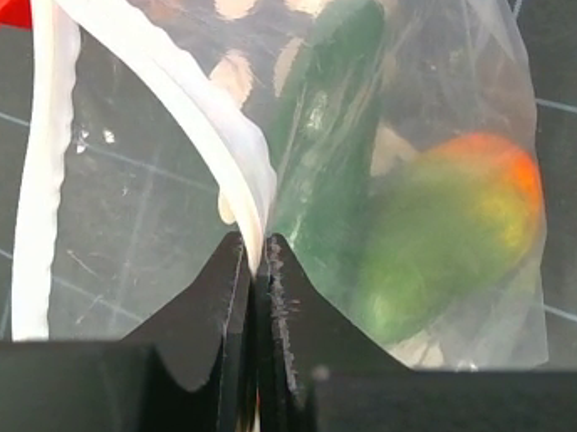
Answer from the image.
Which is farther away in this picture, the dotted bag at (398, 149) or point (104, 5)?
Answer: dotted bag at (398, 149)
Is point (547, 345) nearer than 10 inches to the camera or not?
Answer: Nope
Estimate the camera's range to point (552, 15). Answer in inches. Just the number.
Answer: 14.2
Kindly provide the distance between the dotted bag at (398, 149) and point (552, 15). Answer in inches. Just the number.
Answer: 7.1
